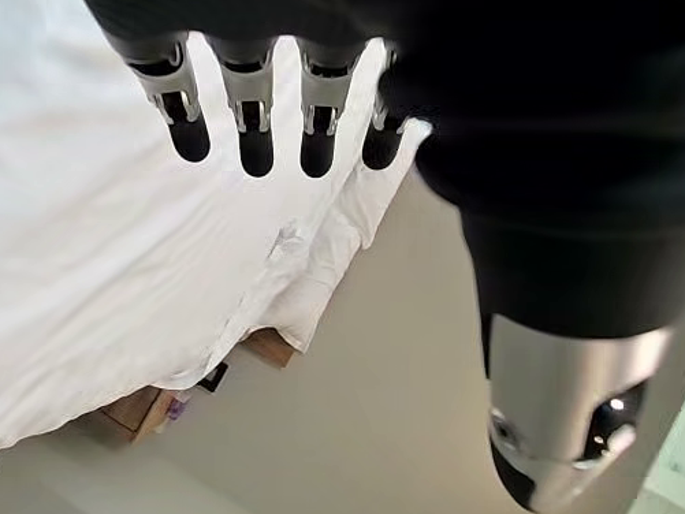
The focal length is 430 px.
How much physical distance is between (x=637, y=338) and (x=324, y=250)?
149.3 cm

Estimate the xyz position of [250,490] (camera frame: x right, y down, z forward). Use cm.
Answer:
(-33.4, 84.8, 153.5)

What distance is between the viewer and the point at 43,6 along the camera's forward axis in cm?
23.5

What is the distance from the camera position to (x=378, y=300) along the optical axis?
1.63m

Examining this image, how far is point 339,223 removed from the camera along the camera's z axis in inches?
61.58

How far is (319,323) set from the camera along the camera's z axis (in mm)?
1618

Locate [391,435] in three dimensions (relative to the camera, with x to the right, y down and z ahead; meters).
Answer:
(0.176, 0.648, 1.560)

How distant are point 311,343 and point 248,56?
1.54 meters

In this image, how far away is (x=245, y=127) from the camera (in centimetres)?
16.3

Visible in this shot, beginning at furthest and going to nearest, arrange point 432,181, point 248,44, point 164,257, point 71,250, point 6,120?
point 164,257, point 71,250, point 6,120, point 248,44, point 432,181

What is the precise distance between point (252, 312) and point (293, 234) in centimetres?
25.7

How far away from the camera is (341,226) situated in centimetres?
156.9

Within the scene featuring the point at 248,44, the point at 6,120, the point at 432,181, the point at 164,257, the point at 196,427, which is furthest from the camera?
the point at 196,427

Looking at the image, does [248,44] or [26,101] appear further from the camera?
[26,101]

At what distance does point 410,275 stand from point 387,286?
0.317 ft

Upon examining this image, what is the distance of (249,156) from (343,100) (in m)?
0.05

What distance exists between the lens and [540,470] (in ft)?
0.32

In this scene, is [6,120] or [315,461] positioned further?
[315,461]

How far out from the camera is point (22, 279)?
296 millimetres

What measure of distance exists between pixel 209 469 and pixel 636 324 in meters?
1.74

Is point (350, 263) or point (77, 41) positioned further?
point (350, 263)

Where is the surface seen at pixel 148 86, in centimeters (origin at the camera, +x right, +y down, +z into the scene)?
(-6.0, -5.3, 13.0)

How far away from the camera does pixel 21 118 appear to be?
246mm
